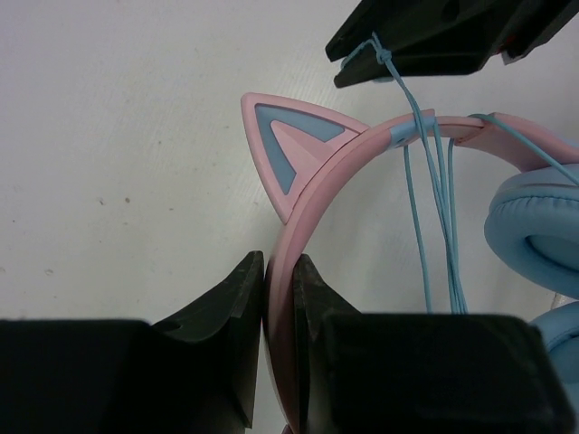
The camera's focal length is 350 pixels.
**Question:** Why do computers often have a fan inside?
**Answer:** The fan moves air over hot parts such as the processor to keep them from overheating.

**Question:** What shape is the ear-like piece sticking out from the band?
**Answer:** It is roughly triangular with rounded corners, like a cat's ear.

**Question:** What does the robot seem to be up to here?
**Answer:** Handling a pair of headphones

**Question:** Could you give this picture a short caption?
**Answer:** Black gripper fingers close around a pink cat-ear headset above a pale surface.

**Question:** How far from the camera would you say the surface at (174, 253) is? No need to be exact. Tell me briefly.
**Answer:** Roughly 15 inches from the viewpoint.

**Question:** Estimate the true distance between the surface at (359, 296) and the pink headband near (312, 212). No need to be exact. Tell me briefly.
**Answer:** 11 inches

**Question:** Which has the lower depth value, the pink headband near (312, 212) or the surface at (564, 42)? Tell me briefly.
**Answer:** Looks like the pink headband near (312, 212).

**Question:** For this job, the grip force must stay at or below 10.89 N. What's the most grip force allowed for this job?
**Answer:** 10.89 N

